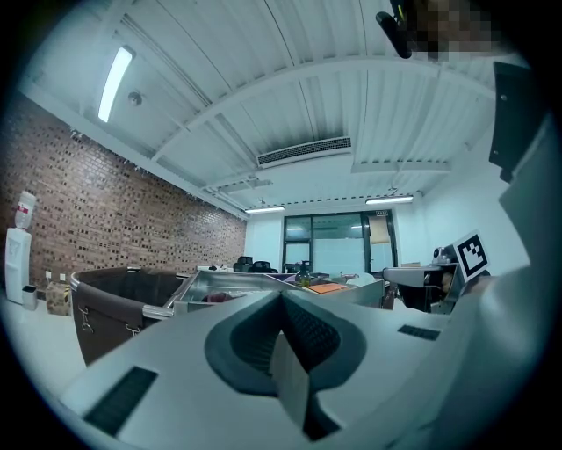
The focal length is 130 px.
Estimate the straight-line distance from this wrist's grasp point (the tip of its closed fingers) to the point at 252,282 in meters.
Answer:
0.790

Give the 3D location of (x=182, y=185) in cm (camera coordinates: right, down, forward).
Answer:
(-268.6, -99.5, 309.9)

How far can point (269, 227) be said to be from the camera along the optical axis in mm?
5688

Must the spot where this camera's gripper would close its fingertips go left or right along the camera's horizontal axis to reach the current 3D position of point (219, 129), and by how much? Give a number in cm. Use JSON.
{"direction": "left", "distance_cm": 112.2}

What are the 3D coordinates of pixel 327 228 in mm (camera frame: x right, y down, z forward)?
(1853, 236, 5068)

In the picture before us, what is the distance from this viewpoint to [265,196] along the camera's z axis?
4.656m

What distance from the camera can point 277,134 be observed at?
7.192 ft

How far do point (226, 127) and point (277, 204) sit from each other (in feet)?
11.714

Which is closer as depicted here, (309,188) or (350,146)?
(350,146)

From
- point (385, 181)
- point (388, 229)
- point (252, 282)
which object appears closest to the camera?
point (252, 282)

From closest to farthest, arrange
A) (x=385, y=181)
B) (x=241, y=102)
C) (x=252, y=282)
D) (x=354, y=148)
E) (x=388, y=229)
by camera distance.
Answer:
(x=252, y=282) → (x=241, y=102) → (x=354, y=148) → (x=385, y=181) → (x=388, y=229)

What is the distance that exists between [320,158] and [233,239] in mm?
4369

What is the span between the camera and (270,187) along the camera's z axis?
4.068m

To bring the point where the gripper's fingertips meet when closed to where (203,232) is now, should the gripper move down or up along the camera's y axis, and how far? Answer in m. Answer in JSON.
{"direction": "down", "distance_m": 0.272}

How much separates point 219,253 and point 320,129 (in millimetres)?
4667

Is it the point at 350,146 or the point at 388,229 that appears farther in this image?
the point at 388,229

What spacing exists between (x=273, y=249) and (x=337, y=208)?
303.9cm

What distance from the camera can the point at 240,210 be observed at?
5395 millimetres

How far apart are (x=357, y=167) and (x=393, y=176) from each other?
133.2cm

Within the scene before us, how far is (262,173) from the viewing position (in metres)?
2.693

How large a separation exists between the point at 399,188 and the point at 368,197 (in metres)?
1.106

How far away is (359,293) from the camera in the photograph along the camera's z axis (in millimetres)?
466

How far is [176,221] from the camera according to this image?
3011mm

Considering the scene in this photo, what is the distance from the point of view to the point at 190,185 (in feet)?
10.910

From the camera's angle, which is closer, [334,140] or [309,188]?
[334,140]

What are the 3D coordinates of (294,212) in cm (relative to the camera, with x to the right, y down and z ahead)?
(59.8, -40.9, 544.5)

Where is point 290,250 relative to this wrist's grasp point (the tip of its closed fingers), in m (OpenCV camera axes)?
(0.404, 1.126, 5.229)
